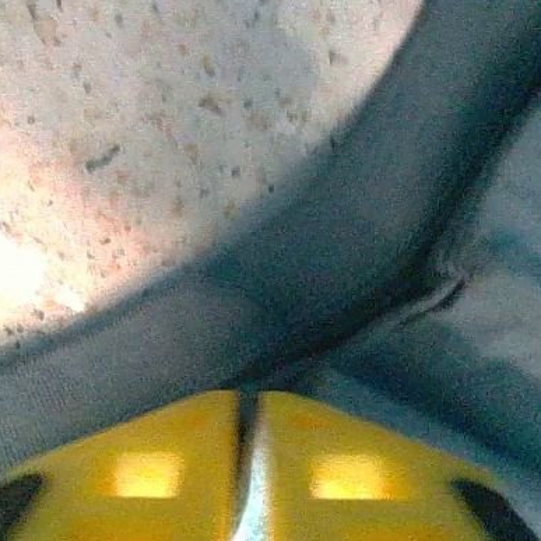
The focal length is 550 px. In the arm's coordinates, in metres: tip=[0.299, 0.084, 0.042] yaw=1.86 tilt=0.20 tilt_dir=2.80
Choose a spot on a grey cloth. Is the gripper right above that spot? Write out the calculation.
Grey cloth: at (341, 259)
Going straight down, the gripper lands at: (234, 342)
Error right in the image ≈ 0.023 m
Error up in the image ≈ 0.017 m
Image right, in the arm's axes = (cos(yaw), sin(yaw)) = (cos(1.86), sin(1.86)) = (-0.285, 0.958)
Image up, in the arm's axes = (-sin(yaw), cos(yaw)) = (-0.958, -0.285)
Move = error right × image right + error up × image up = 0.023 × (-0.285, 0.958) + 0.017 × (-0.958, -0.285) = (-0.023, 0.017) m
New position = tip + move = (0.299, 0.084) + (-0.023, 0.017) = (0.276, 0.101) m
Length of the move = √((-0.023)² + 0.017²) = 0.029 m
Lined up (within 0.02 m)? 0.029 ≥ 0.02, so no
